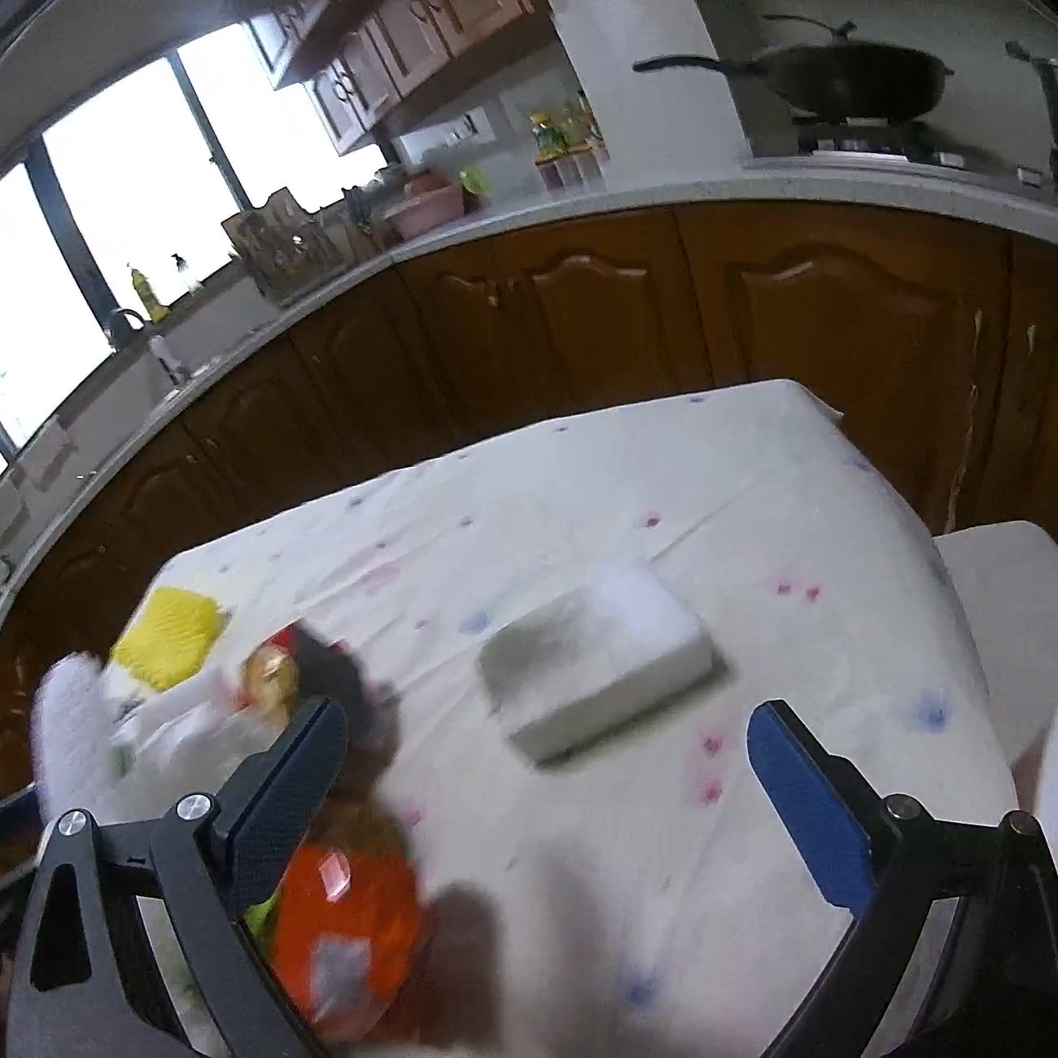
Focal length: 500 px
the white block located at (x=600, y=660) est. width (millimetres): 52
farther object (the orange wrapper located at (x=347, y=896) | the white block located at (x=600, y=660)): white block
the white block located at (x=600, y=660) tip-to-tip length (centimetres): 7.7
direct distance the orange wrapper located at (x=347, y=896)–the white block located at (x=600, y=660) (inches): 4.5
